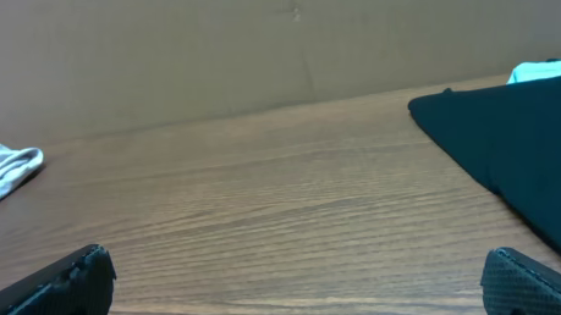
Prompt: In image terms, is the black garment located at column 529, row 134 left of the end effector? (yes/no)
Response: no

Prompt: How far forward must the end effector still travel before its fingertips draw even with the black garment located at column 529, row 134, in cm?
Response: roughly 29.5 cm

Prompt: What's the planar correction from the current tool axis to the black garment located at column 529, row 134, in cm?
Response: right: 23.8 cm, then down: 10.9 cm

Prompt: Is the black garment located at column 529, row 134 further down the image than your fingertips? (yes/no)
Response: no

